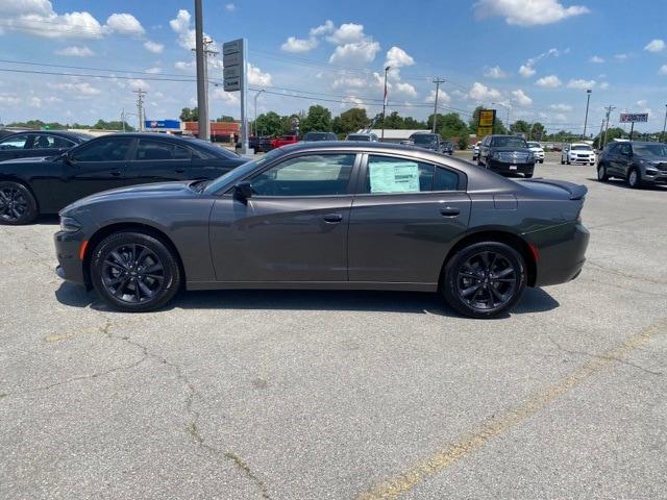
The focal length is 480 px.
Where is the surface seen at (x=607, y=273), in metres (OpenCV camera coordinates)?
(3.48, 0.30, 6.09)

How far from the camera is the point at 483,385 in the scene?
3223 mm

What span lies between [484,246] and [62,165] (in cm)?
683

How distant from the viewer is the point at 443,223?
13.8ft

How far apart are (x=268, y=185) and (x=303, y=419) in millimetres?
2226

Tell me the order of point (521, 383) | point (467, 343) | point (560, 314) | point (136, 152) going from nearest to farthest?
point (521, 383), point (467, 343), point (560, 314), point (136, 152)

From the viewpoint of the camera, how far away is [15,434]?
261cm

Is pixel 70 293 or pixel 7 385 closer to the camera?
pixel 7 385

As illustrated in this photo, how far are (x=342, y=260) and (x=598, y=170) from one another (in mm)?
19372

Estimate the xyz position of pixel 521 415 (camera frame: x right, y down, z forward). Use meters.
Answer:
(1.14, 1.00, 2.89)

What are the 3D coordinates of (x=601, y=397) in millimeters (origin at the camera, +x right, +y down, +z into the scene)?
(1746, 960, 3111)

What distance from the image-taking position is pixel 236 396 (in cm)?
302

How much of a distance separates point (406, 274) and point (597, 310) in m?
2.03

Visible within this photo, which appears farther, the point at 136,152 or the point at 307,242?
the point at 136,152

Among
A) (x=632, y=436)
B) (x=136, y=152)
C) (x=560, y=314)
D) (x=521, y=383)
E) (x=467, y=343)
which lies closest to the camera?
(x=632, y=436)

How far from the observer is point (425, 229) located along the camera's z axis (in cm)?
420

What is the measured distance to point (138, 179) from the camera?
7.78 meters

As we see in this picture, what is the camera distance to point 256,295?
191 inches

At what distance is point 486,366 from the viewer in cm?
349

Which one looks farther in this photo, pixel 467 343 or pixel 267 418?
pixel 467 343

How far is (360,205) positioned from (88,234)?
2429 mm

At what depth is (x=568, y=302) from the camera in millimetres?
4934

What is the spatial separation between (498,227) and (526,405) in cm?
172
